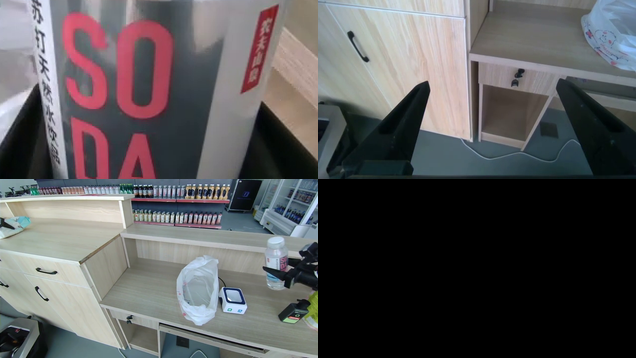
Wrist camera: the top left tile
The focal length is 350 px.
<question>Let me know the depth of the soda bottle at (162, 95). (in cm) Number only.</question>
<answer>7.1</answer>
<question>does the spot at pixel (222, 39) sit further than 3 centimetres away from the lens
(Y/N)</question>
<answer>Y</answer>
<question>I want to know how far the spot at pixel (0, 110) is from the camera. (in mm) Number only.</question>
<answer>300</answer>
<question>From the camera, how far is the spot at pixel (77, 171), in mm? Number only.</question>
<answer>85</answer>
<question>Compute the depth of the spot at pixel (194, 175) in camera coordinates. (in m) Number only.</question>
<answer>0.086</answer>
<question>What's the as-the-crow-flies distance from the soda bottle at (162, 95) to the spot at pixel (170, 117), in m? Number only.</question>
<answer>0.006</answer>
